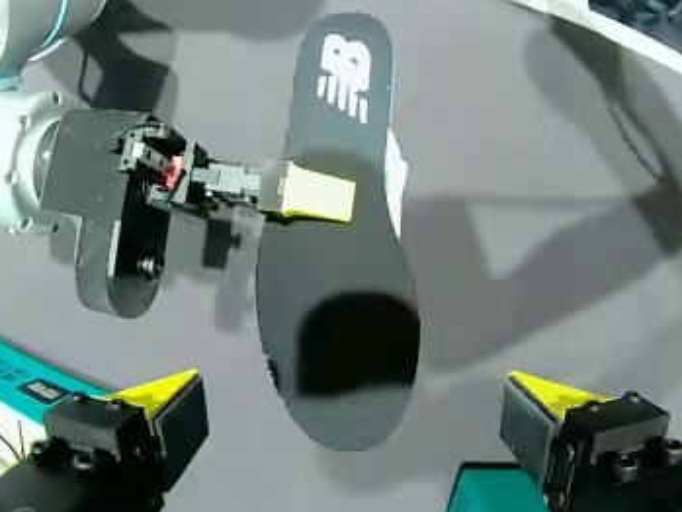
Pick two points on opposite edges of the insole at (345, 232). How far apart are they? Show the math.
Physical size ~ 7.6 cm
Endpoints: (259, 241), (399, 227)
Size in the image = sqrt((399 - 259)**2 + (241 - 227)**2) = 141 px
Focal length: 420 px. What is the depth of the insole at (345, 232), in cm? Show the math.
Distance from the camera = focal length * physical size / size in the image = 420 * 7.6 / 141 = 22.6 cm
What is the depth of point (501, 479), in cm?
41.3
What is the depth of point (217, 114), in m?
0.45
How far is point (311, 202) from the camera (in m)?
0.21
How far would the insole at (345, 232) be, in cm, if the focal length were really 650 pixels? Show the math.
Distance from the camera = focal length * physical size / size in the image = 650 * 7.6 / 141 = 35.0 cm
